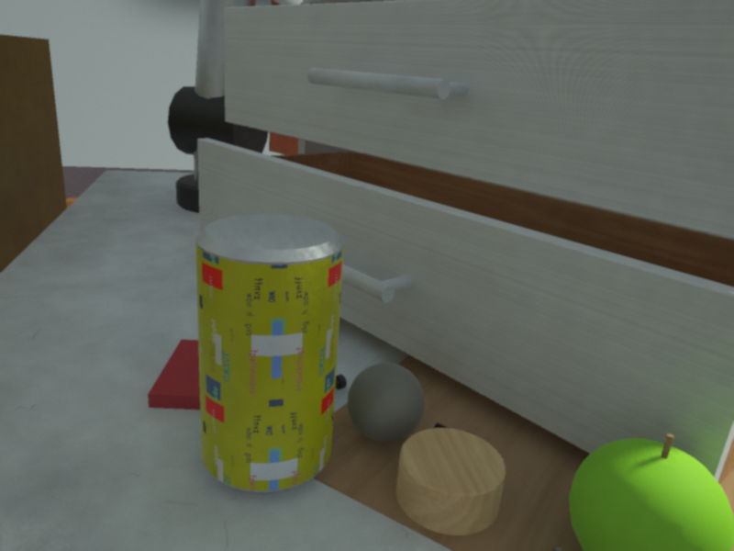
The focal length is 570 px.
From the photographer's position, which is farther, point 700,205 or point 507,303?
point 507,303

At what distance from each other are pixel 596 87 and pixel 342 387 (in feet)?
0.742

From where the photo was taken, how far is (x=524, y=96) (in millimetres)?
321

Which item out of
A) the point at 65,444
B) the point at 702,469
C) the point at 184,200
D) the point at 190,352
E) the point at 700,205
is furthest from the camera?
the point at 184,200

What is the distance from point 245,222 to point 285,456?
11.0 centimetres

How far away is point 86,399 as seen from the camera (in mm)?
336

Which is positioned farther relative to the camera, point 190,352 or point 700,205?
point 190,352

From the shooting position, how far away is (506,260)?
1.031 feet

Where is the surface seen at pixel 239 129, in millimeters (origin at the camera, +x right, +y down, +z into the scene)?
(-162, -184, 721)

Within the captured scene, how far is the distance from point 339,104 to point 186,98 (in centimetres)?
37.4

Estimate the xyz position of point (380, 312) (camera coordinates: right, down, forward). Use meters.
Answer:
(0.009, 0.026, 0.400)

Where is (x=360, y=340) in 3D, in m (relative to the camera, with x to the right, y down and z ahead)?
(-0.005, 0.049, 0.436)

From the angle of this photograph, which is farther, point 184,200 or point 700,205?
point 184,200

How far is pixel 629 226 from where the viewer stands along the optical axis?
1.494 feet

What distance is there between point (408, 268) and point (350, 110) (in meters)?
0.139

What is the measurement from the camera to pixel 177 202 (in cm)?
76.9

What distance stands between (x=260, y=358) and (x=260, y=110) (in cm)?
33.7

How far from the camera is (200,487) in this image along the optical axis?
0.902 feet

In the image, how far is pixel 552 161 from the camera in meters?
0.316

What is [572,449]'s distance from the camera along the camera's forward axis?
323 millimetres

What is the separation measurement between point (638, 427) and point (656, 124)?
0.478 ft

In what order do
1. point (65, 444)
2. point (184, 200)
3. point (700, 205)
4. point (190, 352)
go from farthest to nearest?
point (184, 200)
point (190, 352)
point (65, 444)
point (700, 205)

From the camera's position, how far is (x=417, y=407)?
0.989ft
